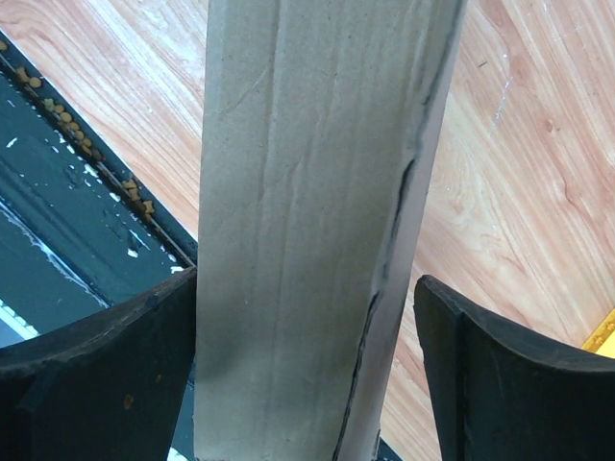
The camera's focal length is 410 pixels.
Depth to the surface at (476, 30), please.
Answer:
277 millimeters
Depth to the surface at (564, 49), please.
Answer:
284 millimeters
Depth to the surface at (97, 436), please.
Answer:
82 millimeters
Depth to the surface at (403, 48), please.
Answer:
94 millimeters
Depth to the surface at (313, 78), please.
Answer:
98 millimeters
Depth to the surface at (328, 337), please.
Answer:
118 millimeters
